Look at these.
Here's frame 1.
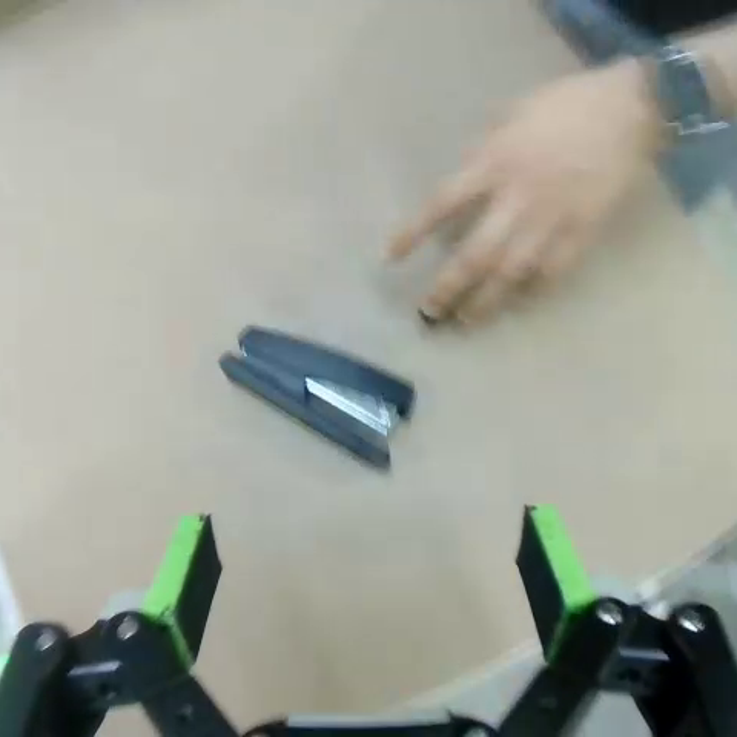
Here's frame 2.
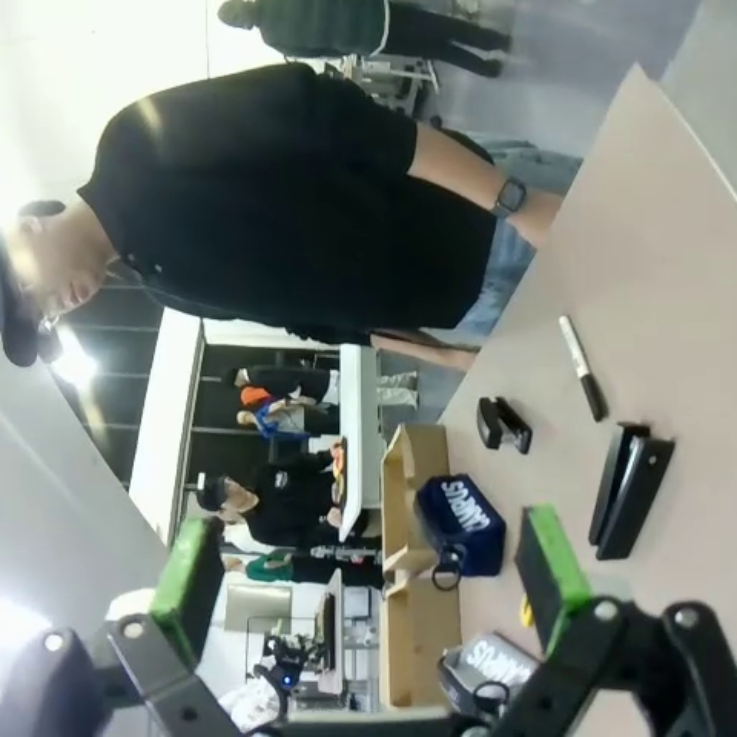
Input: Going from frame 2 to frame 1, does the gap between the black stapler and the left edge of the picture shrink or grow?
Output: Shrink.
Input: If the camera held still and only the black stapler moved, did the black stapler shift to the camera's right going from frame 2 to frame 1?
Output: No.
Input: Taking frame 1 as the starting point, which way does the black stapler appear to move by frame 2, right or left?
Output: Right.
